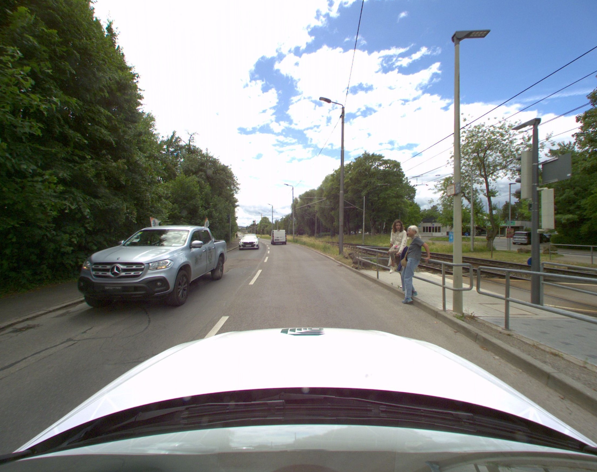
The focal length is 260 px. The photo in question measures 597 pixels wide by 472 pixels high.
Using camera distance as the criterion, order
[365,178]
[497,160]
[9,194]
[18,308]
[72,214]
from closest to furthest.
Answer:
1. [18,308]
2. [9,194]
3. [72,214]
4. [497,160]
5. [365,178]

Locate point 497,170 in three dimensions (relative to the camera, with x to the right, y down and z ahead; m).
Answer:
(17.15, -5.58, 22.38)

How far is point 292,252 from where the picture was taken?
2031 centimetres

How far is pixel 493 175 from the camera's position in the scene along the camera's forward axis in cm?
2474

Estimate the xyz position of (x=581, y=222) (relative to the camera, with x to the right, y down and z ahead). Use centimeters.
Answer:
(3473, -160, 3200)

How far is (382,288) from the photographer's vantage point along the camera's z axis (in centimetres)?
701

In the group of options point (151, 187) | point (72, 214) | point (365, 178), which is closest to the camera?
point (72, 214)

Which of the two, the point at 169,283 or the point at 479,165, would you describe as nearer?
the point at 169,283

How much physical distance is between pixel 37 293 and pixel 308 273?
24.7ft

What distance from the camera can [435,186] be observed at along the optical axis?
90.7 ft

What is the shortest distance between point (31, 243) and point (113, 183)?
3439 millimetres

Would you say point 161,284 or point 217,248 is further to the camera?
point 217,248

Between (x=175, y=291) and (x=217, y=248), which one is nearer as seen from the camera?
(x=175, y=291)

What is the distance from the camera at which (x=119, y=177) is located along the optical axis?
8.60m

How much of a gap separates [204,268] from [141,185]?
542 centimetres

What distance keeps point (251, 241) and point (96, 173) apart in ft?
59.5

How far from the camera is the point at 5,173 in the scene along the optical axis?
5894 mm

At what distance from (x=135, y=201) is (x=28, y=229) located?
4421 millimetres

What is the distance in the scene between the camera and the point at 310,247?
2394cm

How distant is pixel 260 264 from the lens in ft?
41.5

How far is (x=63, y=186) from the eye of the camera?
23.7 ft

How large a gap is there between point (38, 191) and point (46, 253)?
7.92ft

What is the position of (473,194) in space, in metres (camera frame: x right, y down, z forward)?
(15.14, -3.58, 22.48)
